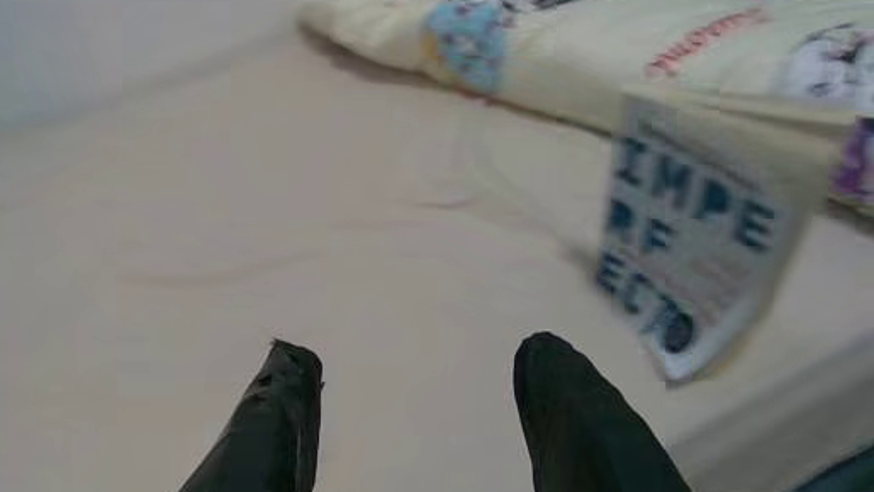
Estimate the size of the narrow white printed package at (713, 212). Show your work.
True size ≈ 21.4 cm
Endpoints: (675, 381), (739, 100)
Size in pixels = √((739 - 675)² + (381 - 100)²) = 288 px
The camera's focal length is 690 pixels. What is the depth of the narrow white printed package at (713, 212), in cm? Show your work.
Distance = focal length × true size / size in pixels = 690 × 21.4 / 288 = 51.3 cm
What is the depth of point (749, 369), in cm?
55.1
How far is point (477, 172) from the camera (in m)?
0.79
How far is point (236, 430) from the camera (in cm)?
7.6
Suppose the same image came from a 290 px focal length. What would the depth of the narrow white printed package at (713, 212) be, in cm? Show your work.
Distance = focal length × true size / size in pixels = 290 × 21.4 / 288 = 21.5 cm
